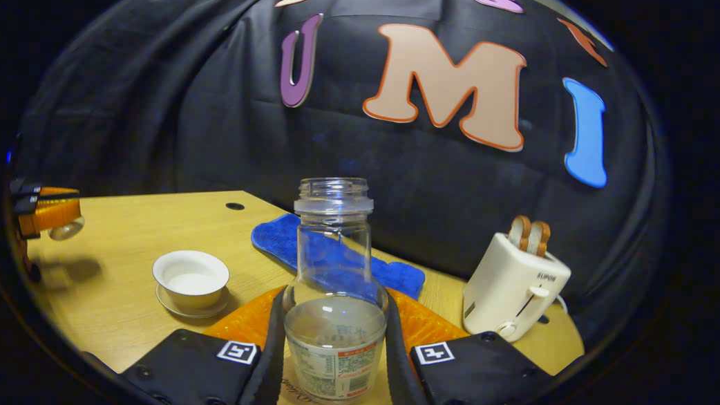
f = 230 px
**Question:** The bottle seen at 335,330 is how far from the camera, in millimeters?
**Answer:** around 101 millimeters

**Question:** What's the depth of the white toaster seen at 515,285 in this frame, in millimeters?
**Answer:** around 251 millimeters

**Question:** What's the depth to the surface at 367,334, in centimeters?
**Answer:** around 10.3 centimeters

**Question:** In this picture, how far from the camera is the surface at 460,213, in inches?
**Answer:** around 19.7 inches

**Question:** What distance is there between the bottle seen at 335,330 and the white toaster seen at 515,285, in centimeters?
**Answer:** around 29.8 centimeters

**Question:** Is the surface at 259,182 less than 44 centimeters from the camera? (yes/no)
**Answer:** no

